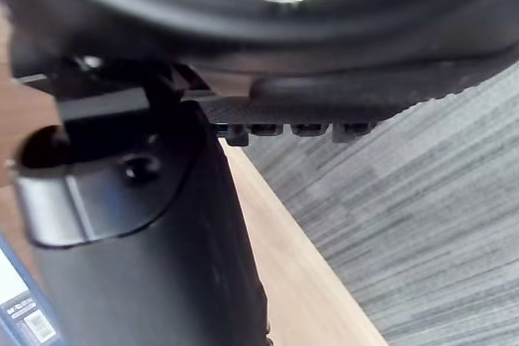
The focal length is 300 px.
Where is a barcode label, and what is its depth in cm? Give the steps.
Pixel: (36, 320)
Opposite edges: (30, 313), (49, 339)
Apparent size = sqrt((49 - 30)**2 + (339 - 313)**2) = 32 px
Real size ~ 2.4 cm
Distance from the camera = focal length * real size / apparent size = 300 * 2.4 / 32 = 22.5 cm
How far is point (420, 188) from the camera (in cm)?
58.4
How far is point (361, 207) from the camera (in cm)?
64.8
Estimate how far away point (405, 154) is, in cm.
57.6
